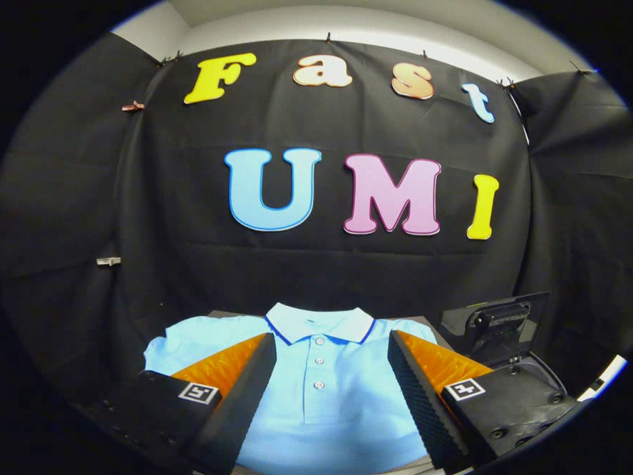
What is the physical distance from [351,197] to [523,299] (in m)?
0.622

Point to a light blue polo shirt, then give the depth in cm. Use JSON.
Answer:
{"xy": [326, 397], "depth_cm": 16.4}

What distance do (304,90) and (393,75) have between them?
38.9 cm

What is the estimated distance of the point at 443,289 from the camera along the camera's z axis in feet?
2.624

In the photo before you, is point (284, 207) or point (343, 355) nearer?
point (343, 355)

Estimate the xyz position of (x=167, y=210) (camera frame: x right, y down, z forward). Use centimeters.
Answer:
(-54.2, -11.6, 71.8)

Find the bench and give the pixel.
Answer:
[418,468]

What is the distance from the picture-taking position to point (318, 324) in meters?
0.301

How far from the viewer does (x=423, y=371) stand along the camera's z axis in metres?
0.084

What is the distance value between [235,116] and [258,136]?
13.6 cm

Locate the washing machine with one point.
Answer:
(539, 371)

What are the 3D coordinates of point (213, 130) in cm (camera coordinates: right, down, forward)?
(-37.0, -43.5, 69.0)

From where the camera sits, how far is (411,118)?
0.729 m

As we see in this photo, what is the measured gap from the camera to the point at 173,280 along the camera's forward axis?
757 millimetres

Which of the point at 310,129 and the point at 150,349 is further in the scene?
the point at 310,129

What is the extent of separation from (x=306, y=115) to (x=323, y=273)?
0.631 meters

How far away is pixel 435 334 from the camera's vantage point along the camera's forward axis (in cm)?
27.5

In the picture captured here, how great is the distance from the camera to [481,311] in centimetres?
36.1

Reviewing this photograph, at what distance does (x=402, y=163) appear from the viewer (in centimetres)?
75.1

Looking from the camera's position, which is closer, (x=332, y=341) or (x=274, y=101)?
(x=332, y=341)
